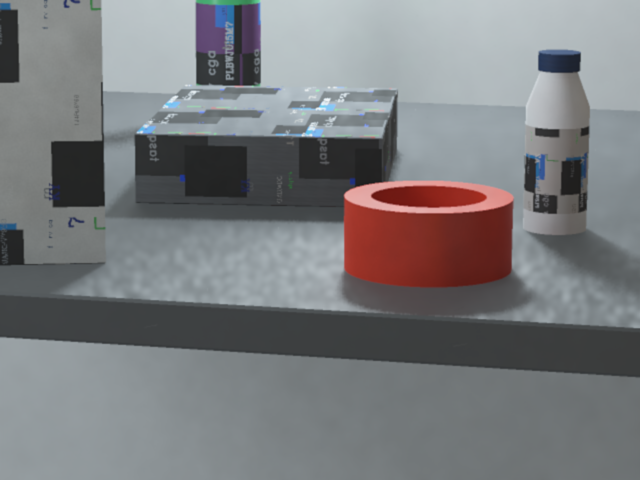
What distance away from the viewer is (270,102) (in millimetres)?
1740

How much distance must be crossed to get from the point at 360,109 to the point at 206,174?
0.583ft

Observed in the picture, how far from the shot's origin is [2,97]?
1.36m

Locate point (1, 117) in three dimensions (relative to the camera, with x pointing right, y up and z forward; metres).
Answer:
(-0.207, 0.079, 1.365)

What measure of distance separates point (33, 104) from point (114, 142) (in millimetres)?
497

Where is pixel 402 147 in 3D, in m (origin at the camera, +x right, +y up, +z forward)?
(0.072, 0.081, 1.844)

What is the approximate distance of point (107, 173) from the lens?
1714mm

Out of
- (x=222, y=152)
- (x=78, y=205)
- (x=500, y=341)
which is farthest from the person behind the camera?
(x=222, y=152)

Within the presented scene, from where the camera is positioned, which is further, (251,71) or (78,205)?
(251,71)

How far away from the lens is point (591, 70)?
2.06 m

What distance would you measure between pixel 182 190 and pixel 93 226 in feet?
0.69

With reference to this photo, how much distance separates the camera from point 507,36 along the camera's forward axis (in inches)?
81.52

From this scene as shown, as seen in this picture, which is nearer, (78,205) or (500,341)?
(500,341)

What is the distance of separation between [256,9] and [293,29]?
0.644ft

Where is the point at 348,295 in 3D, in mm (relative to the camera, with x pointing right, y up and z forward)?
(18, -35, 1310)

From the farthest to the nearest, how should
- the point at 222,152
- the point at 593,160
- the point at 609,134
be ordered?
the point at 609,134
the point at 593,160
the point at 222,152

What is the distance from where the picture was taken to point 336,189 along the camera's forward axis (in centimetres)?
157.9

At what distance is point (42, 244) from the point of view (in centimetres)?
138.6

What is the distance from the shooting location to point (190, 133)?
158.4 centimetres

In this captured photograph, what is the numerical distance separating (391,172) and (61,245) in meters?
0.41

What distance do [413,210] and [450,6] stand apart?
0.78m

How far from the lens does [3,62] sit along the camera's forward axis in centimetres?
135.8

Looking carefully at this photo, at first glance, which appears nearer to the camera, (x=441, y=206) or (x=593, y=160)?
(x=441, y=206)
